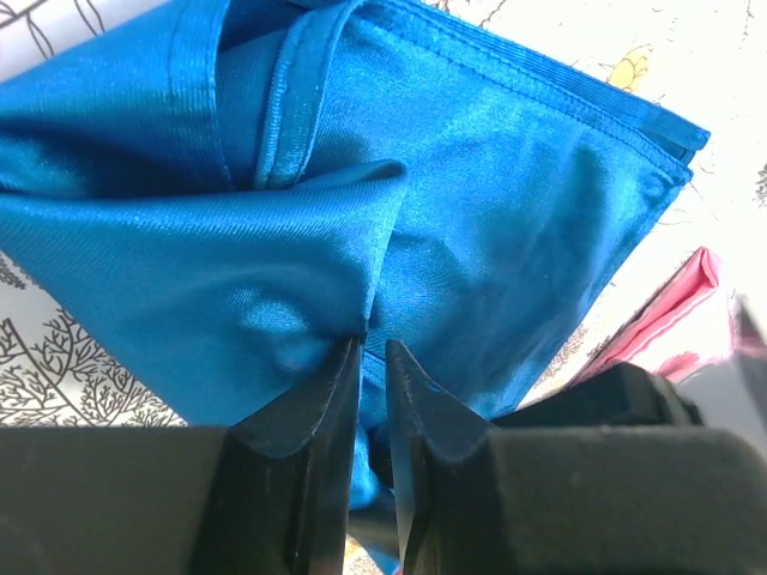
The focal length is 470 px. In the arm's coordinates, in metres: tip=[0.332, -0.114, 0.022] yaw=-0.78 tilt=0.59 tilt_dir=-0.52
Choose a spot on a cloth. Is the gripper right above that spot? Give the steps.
Cloth: pixel (385, 212)
Where the gripper would land: (365, 344)
Error right in the image ≈ 0.002 m
Error up in the image ≈ 0.052 m
Image right, in the arm's axes = (cos(yaw), sin(yaw)) = (cos(-0.78), sin(-0.78)) = (0.711, -0.703)
Image up, in the arm's axes = (-sin(yaw), cos(yaw)) = (0.703, 0.711)
Move = error right · image right + error up · image up = 0.002 · (0.711, -0.703) + 0.052 · (0.703, 0.711) = (0.038, 0.036) m
Goal = tip + move = (0.332, -0.114) + (0.038, 0.036) = (0.370, -0.078) m
Length of the move = √(0.038² + 0.036²) = 0.052 m
Lined up (within 0.02 m)? 0.052 ≥ 0.02, so no
